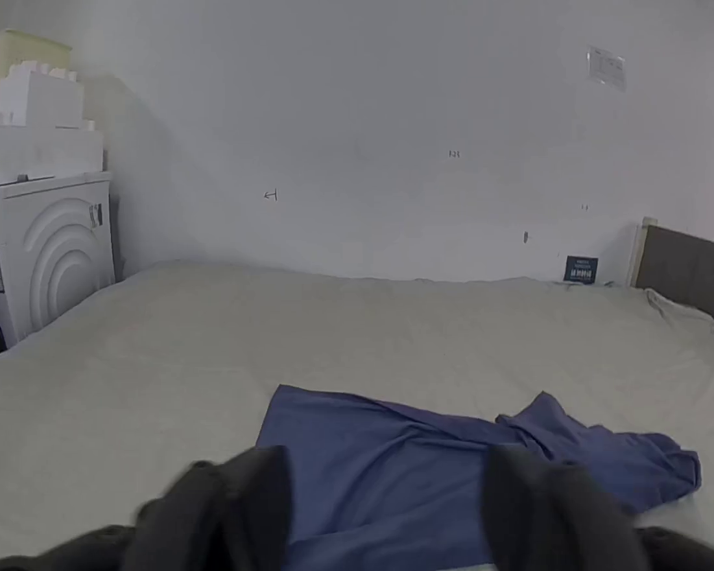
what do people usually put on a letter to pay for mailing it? a postage stamp
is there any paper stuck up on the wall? yes, there's a small sheet of paper high up on the right side of the wall.
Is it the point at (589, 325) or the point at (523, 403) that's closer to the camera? the point at (523, 403)
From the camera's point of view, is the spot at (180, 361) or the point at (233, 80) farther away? the point at (233, 80)
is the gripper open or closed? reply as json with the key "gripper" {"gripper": "open"}
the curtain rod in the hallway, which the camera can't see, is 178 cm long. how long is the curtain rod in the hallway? 178 cm
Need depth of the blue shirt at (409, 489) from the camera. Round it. 39 cm
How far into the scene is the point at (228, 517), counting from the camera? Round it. 7 cm
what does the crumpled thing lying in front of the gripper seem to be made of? soft fabric
